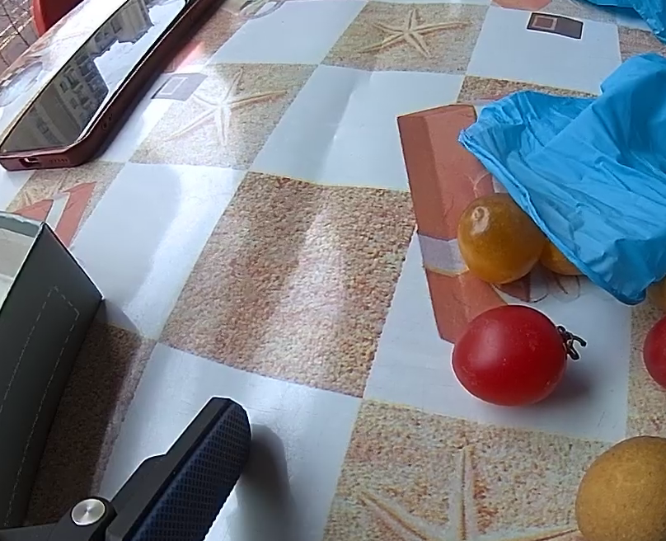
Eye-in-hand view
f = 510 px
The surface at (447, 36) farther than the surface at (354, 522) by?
about 4.0 inches
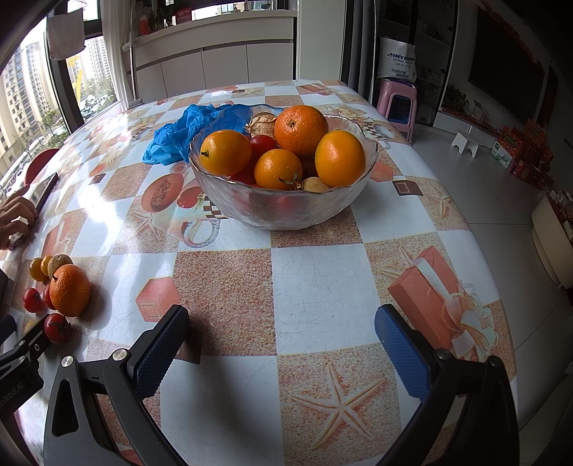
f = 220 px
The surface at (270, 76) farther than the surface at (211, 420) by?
about 41.7 inches
